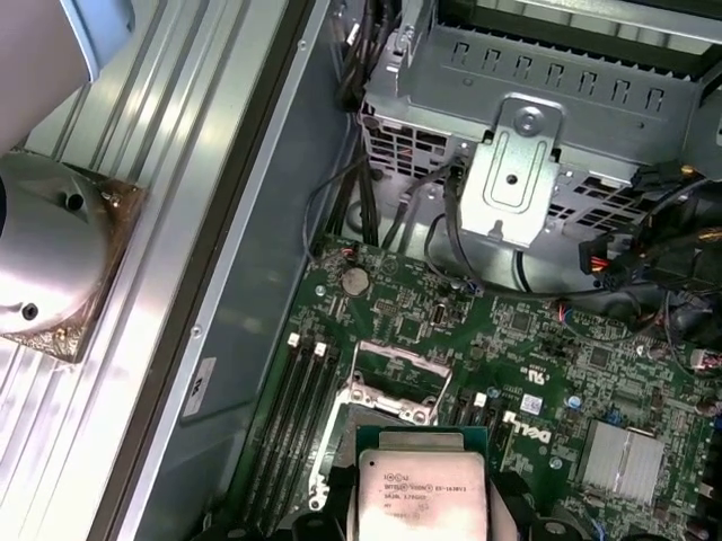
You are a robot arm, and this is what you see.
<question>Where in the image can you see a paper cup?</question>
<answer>No paper cup in this image</answer>
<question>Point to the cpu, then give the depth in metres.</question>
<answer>(420,491), 0.126m</answer>
